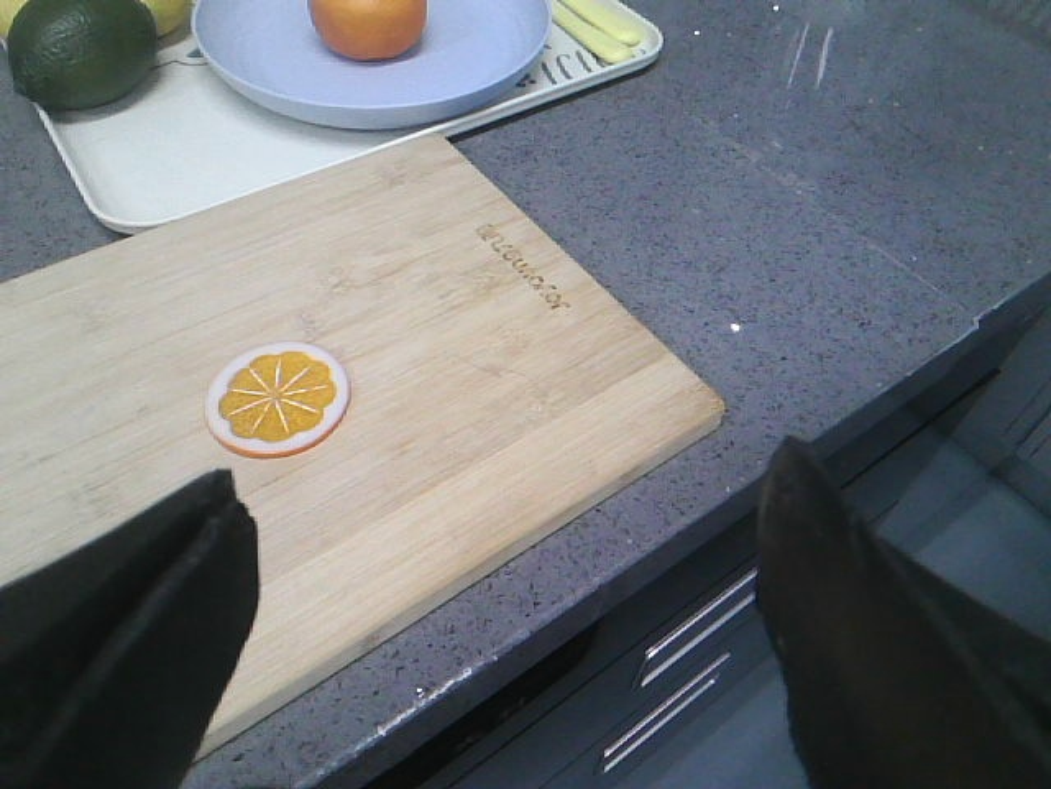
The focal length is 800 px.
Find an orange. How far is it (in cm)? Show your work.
Position in the image: (355, 28)
Edges: (317, 30), (422, 30)
Size in pixels = 422 - 317 = 105 px
True size ≈ 6.5 cm
Depth = focal length × true size / size in pixels = 800 × 6.5 / 105 = 49.5 cm
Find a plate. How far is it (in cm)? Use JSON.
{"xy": [480, 45], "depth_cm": 55.0}
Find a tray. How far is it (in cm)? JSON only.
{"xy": [184, 147], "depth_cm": 46.7}
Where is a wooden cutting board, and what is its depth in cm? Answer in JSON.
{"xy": [516, 398], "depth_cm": 34.7}
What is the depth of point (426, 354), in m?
0.36
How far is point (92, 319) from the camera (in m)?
0.36
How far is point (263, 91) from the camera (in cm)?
46.2
